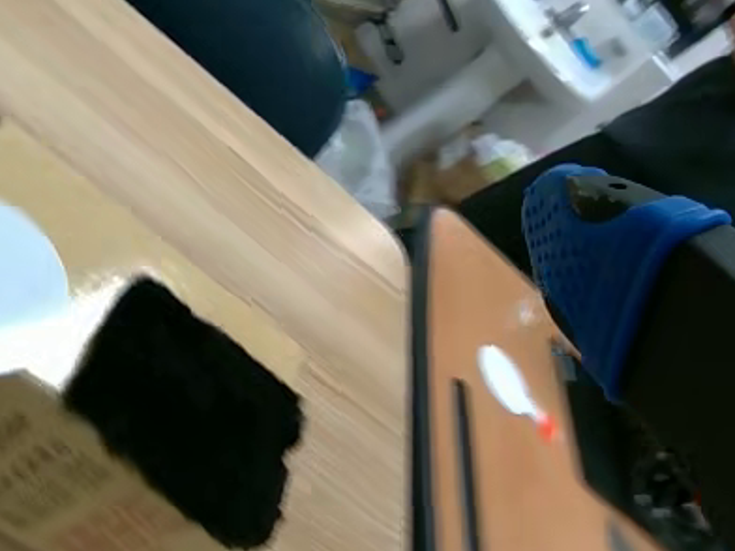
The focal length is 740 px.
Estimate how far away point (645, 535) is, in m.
0.74
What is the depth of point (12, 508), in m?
0.29
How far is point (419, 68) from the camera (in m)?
2.62
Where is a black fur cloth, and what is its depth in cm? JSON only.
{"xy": [182, 405], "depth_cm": 27.0}
